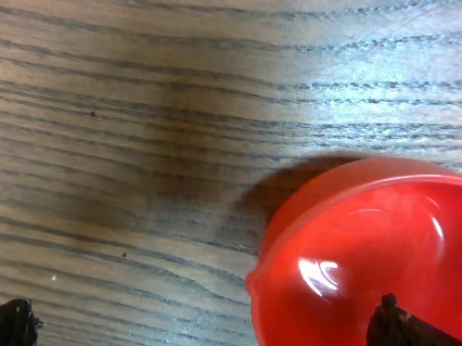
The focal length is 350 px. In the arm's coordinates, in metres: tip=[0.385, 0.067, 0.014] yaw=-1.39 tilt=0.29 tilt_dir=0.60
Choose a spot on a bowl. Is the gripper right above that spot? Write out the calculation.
Bowl: at (395, 227)
Spot straight below the gripper: (211, 288)
Gap right in the image ≈ 0.052 m
Gap up in the image ≈ 0.025 m
Image right, in the arm's axes = (cos(yaw), sin(yaw)) = (cos(-1.39), sin(-1.39)) = (0.180, -0.984)
Image up, in the arm's axes = (-sin(yaw), cos(yaw)) = (0.984, 0.180)
Move = gap right · image right + gap up · image up = 0.052 · (0.180, -0.984) + 0.025 · (0.984, 0.180) = (0.034, -0.047) m
Target = tip + move = (0.385, 0.067) + (0.034, -0.047) = (0.419, 0.020) m
Distance to move = √(0.034² + (-0.047)²) = 0.058 m
Lined up (within 0.02 m)? 0.058 ≥ 0.02, so no
